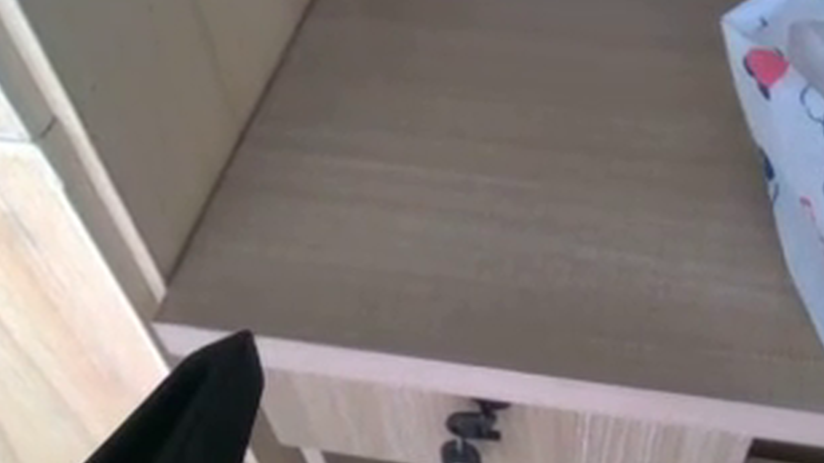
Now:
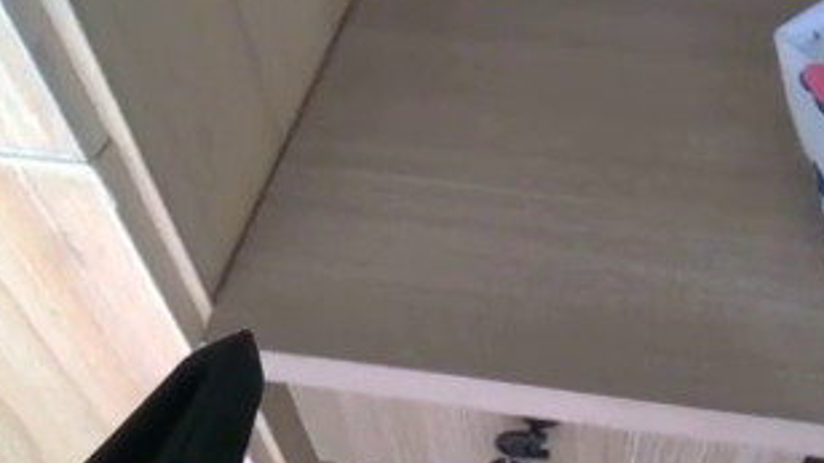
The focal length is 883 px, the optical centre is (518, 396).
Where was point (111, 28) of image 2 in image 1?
[53, 8]
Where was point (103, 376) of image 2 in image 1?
[62, 358]
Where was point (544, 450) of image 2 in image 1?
[495, 432]
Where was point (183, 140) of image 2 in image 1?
[133, 122]
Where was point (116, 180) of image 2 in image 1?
[62, 160]
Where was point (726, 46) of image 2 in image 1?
[685, 35]
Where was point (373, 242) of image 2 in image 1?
[327, 225]
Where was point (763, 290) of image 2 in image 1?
[711, 273]
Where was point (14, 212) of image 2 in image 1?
out of view
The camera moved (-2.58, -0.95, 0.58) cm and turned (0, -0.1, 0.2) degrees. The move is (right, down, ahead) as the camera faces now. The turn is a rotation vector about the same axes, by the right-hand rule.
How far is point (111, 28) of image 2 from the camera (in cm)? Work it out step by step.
In image 1: (53, 8)
Lens distortion: small
Corrected for the turn = (53, 8) rotated by (0, 0.1, -0.2) degrees = (54, 10)
Parallax in x = 54 - 111 = -57 px
Pixels from centre = 54 - 518 = -464 px
Depth = (focal length * move right - pixels from centre * move ahead) / parallax = (883 * (-2.58) - (-464) * 0.58) / (-57) = (-2278.14 - (-269.12)) / (-57) = -2009.02 / (-57) = 35.2 cm
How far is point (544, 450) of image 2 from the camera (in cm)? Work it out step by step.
In image 1: (495, 432)
Lens distortion: small
Corrected for the turn = (495, 432) rotated by (0, 0.1, -0.2) degrees = (497, 432)
Parallax in x = 497 - 544 = -47 px
Pixels from centre = 497 - 518 = -21 px
Depth = (focal length * move right - pixels from centre * move ahead) / parallax = (883 * (-2.58) - (-21) * 0.58) / (-47) = (-2278.14 - (-12.18)) / (-47) = -2265.96 / (-47) = 48.2 cm
